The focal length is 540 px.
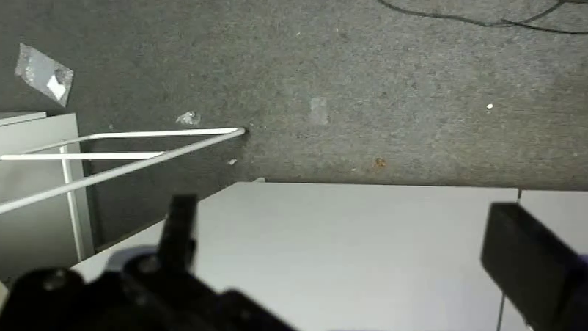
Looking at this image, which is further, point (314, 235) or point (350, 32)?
point (350, 32)

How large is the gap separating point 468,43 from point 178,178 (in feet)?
2.749

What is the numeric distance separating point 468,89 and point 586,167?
0.920ft

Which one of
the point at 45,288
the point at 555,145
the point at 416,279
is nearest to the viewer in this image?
the point at 45,288

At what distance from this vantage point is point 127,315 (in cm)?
11.0

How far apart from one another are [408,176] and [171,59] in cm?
70.4

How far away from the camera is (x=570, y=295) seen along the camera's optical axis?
0.368 ft

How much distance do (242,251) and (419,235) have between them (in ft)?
0.884

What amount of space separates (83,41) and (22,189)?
488 millimetres

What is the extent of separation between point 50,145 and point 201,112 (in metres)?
0.449

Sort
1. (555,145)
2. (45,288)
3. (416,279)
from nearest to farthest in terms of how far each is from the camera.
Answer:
1. (45,288)
2. (416,279)
3. (555,145)

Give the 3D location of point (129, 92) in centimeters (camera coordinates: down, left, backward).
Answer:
(-21.7, 48.6, -154.4)

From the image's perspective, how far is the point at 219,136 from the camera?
1339 millimetres

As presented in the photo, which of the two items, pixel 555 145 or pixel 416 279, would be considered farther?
pixel 555 145

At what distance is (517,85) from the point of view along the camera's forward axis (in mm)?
1201

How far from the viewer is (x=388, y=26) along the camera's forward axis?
4.149 ft

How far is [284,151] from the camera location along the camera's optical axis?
1.406m

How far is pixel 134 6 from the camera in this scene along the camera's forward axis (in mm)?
1489

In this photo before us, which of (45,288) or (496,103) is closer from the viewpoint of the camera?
(45,288)

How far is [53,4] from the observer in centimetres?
160.8

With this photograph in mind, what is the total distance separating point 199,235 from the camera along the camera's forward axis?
893 mm

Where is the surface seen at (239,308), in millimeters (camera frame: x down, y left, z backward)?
(25, 10, -93)

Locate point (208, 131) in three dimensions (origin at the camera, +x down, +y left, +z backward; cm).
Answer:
(-9.2, 23.3, -144.3)
